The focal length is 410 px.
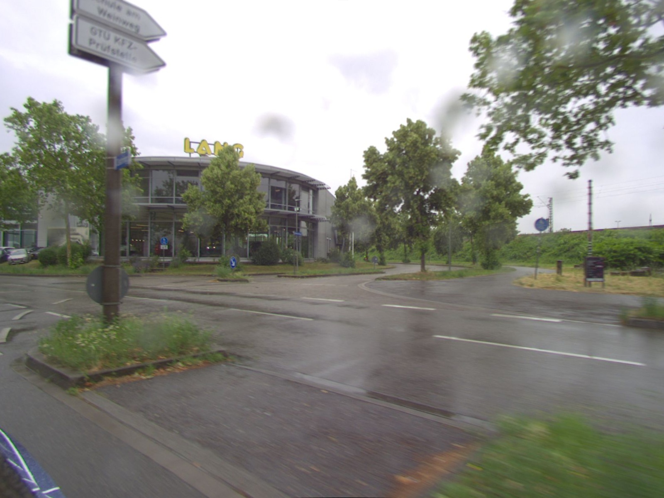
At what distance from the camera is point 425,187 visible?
23.6 m

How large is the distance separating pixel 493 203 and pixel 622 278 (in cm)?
1675

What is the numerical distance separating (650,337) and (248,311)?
8.53 metres

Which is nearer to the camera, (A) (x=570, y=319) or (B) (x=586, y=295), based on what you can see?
(A) (x=570, y=319)

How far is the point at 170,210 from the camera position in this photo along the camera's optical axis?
40.0 metres

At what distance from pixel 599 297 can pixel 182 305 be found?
12205 millimetres

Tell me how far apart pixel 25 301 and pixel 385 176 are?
16452 mm

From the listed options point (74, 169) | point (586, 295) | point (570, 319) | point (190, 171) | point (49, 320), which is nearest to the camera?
point (570, 319)

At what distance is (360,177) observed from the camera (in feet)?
78.6

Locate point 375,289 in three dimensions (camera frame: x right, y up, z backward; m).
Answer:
(1.70, -1.50, -15.93)

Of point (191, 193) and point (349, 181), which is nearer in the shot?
point (191, 193)

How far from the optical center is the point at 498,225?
32050 mm

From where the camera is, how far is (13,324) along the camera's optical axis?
29.3 ft

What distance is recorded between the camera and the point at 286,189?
4510 centimetres

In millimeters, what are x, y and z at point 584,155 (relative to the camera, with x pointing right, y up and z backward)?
(7674, 2777, -12335)

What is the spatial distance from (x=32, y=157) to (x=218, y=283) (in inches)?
591

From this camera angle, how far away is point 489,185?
32.4 m

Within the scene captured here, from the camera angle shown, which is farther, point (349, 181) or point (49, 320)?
point (349, 181)

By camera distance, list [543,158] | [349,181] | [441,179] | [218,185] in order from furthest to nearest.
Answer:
1. [349,181]
2. [218,185]
3. [441,179]
4. [543,158]

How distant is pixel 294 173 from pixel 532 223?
102ft

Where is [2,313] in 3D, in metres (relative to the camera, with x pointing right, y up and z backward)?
(-8.07, -1.55, -10.44)

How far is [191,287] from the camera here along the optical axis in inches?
708

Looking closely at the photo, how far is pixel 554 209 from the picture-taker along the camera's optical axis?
18.3 metres
